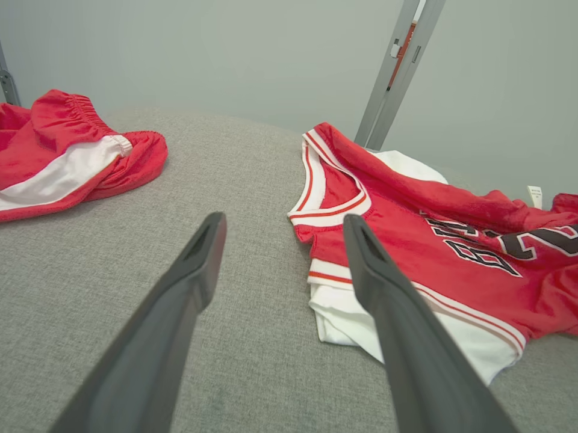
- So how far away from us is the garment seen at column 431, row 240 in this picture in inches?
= 11
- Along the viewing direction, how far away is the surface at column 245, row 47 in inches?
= 26
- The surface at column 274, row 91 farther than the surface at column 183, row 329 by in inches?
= 26
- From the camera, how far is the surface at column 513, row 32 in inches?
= 23
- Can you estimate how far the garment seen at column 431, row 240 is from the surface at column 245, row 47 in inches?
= 24
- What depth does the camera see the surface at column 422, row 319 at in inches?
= 3
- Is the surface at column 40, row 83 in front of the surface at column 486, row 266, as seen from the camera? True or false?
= false
